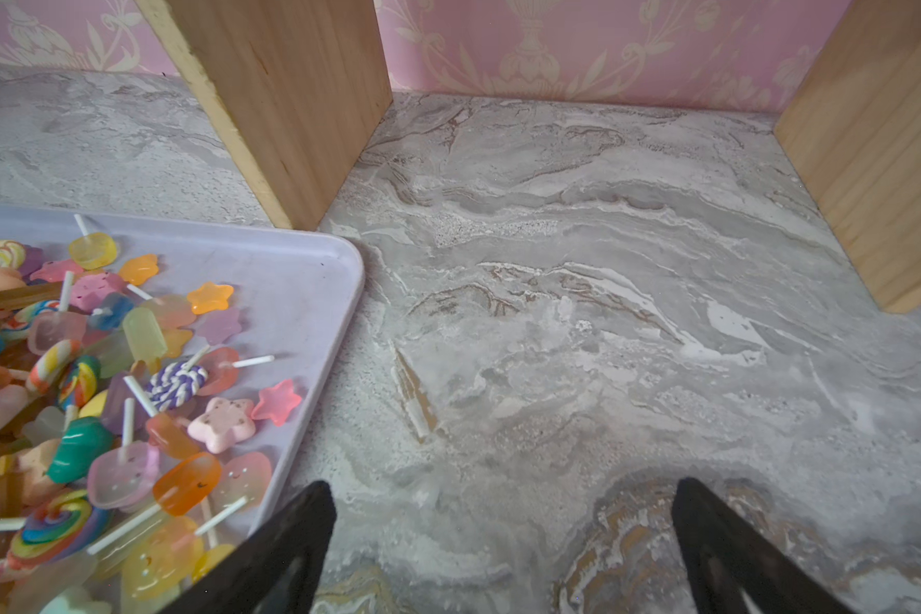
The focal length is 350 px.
1. Compute the lateral displacement of the candies at pixel x=134, y=405 from the center of the fingertips. No need to be exact.
16 cm to the left
